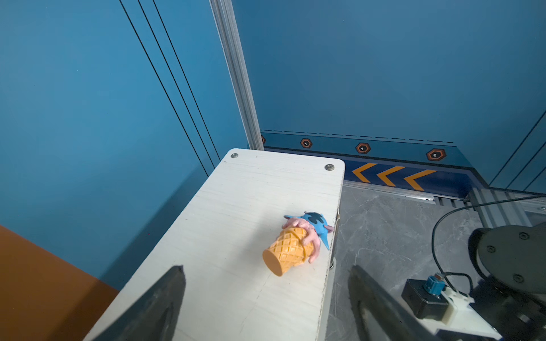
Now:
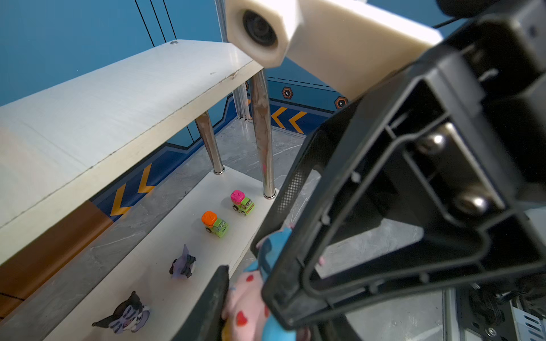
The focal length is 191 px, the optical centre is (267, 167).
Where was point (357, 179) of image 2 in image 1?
moved
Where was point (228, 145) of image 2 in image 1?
hidden
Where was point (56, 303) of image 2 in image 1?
out of view
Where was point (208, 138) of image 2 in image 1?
hidden
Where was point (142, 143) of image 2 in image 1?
out of view
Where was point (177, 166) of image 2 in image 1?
hidden
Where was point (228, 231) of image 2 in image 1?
hidden
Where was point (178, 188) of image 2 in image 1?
hidden
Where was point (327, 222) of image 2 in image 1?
moved
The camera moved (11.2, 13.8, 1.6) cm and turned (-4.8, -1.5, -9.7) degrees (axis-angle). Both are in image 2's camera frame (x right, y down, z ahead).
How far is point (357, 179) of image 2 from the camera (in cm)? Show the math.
Same point in image 1: it moved, so can't triangulate
Depth by eye ≈ 5.8 cm
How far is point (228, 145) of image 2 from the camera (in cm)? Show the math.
Same point in image 1: hidden, so can't triangulate
Depth by eye ≈ 69.8 cm
